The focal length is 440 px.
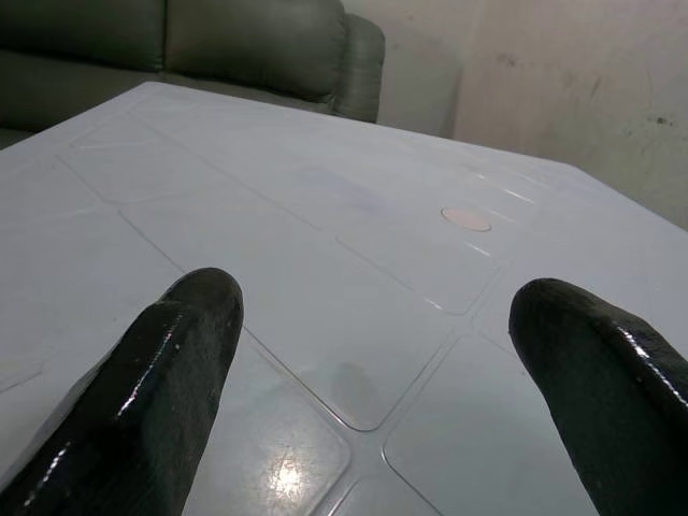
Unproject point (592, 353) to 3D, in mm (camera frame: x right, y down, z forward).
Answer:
(41, 17, 75)

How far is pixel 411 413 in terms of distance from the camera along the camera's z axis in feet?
0.592

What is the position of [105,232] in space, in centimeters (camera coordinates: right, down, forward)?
(-14.2, -1.4, 25.3)

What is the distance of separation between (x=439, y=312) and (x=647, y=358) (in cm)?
19.2

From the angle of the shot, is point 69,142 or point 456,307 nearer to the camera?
point 456,307

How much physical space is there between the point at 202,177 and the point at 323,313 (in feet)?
0.648

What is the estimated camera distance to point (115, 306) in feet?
0.649

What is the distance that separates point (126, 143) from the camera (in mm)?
399

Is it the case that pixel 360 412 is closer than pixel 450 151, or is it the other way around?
pixel 360 412

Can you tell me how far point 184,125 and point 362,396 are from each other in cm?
42.5

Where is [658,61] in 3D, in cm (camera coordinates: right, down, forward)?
(62.9, -39.9, 90.4)

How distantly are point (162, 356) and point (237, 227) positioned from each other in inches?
9.50

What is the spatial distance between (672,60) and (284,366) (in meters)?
1.057

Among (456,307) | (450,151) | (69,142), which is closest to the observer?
(456,307)

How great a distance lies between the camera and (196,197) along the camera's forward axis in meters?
0.328

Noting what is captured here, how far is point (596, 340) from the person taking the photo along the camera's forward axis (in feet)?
0.243

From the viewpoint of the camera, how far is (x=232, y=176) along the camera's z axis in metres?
0.383

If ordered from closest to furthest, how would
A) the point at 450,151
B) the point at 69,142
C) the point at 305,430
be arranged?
1. the point at 305,430
2. the point at 69,142
3. the point at 450,151

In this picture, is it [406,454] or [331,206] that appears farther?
[331,206]

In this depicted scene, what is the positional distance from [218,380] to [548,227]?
0.444 meters

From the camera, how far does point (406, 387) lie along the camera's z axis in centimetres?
19.4

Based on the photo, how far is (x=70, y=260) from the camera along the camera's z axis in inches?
8.71

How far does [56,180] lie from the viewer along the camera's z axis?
300 millimetres
